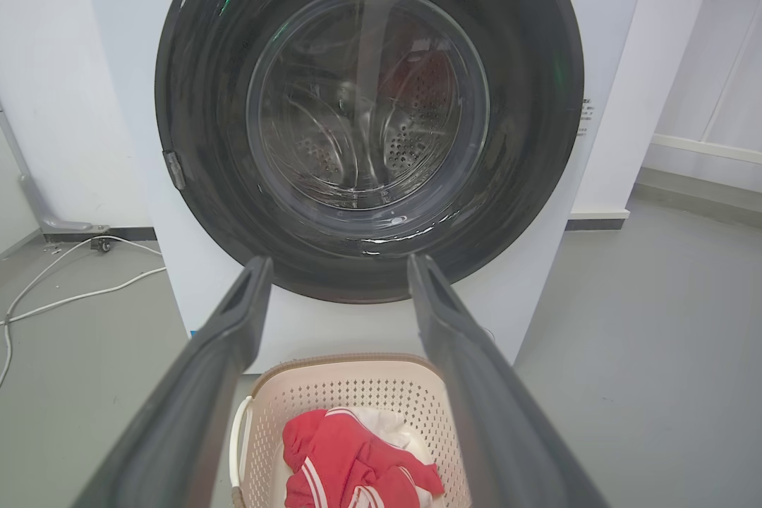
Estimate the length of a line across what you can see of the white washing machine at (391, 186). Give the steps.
Actual size ≈ 59.1 cm
Edges: (144, 186), (577, 186)
Apparent size = 577 - 144 = 433 px
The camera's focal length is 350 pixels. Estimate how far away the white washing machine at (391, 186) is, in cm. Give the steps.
Depth = focal length · actual size / apparent size = 350 · 59.1 / 433 = 47.8 cm
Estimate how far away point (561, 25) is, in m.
0.343
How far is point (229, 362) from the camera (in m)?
0.077
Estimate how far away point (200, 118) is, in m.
0.400
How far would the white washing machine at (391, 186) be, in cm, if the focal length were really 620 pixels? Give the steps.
Depth = focal length · actual size / apparent size = 620 · 59.1 / 433 = 84.6 cm
